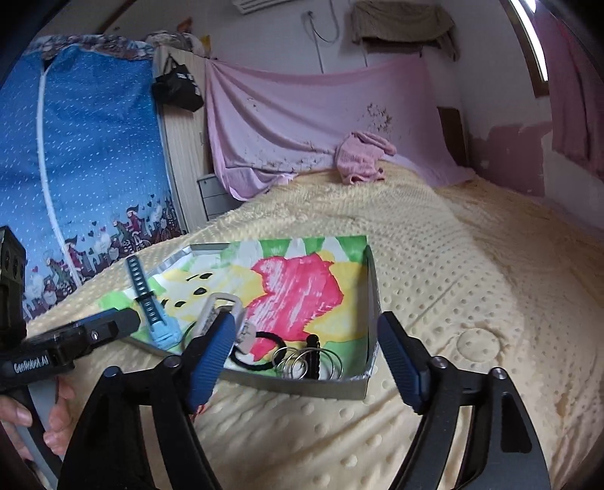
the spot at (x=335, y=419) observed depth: 5.4 inches
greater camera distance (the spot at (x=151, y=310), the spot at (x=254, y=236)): The spot at (x=254, y=236)
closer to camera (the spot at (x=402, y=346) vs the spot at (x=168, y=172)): The spot at (x=402, y=346)
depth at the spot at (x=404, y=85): 47.7 inches
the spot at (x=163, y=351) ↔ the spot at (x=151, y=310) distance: 1.8 inches
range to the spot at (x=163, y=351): 7.0 inches
